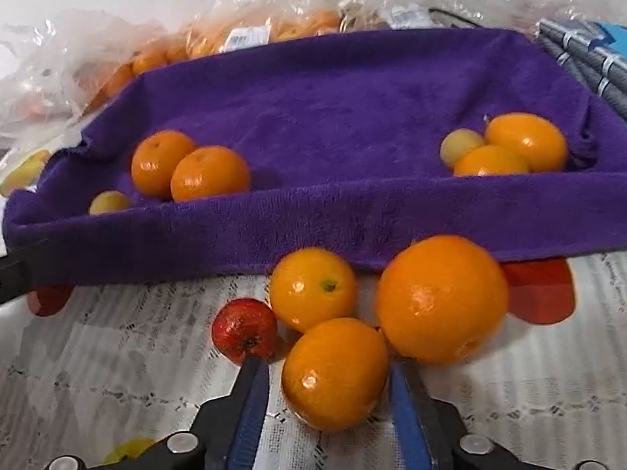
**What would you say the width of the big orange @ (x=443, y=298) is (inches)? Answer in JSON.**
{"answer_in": 1.7}

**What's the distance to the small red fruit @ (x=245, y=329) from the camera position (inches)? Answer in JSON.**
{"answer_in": 5.4}

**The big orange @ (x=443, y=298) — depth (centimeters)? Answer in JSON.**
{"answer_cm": 11.4}

